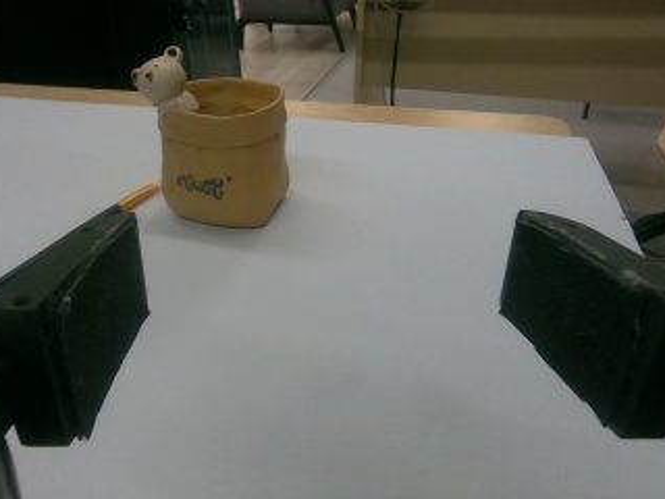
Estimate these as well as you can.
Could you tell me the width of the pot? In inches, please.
3

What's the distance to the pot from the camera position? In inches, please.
10

